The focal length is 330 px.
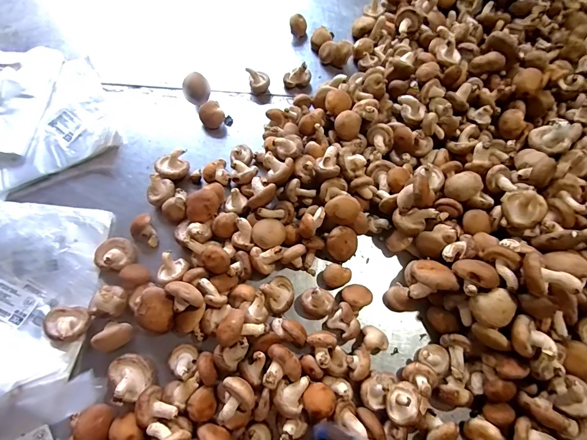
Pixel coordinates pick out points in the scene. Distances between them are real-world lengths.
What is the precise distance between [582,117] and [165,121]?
2.266ft

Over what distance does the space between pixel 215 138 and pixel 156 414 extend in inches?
16.13

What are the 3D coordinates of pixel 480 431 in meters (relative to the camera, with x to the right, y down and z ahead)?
(0.225, 0.254, 0.394)

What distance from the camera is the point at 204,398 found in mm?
390

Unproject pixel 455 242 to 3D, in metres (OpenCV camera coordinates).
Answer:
(0.215, 0.029, 0.434)

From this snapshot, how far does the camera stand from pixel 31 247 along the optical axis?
452mm

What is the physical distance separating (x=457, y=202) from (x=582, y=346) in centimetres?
22.7

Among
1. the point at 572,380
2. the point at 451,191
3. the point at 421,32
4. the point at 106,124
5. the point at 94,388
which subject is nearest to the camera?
the point at 572,380

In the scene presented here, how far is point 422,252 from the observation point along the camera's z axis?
46.0cm

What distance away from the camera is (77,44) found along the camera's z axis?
61.7cm

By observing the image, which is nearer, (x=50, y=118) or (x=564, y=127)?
(x=564, y=127)

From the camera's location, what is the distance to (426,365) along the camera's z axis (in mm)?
418

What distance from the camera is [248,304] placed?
17.17 inches

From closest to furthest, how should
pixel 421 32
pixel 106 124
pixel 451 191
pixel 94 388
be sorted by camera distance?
pixel 94 388 < pixel 451 191 < pixel 106 124 < pixel 421 32

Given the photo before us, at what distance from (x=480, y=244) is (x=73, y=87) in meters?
0.69

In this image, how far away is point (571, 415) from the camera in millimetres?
381

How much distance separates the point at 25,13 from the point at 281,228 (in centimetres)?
67.2

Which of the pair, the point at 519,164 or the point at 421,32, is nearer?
the point at 519,164

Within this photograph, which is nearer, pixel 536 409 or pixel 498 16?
pixel 536 409

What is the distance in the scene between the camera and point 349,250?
0.47 m

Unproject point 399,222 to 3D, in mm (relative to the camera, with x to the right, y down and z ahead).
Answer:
(149, 4, 460)

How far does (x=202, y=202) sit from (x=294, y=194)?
0.432 feet

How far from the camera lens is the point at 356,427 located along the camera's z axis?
368mm
